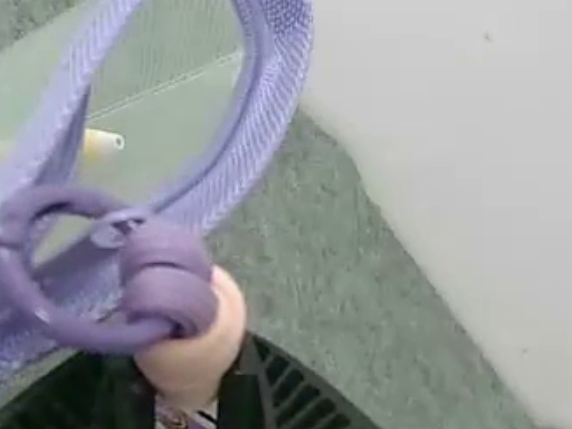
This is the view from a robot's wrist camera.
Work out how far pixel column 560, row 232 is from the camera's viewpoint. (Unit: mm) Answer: 535
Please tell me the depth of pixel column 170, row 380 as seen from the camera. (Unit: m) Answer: 0.108
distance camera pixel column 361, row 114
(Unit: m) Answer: 0.536
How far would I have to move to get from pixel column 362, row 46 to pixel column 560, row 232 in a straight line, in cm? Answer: 18.1
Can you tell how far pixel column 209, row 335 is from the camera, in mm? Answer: 102
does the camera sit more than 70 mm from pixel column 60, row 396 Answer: yep
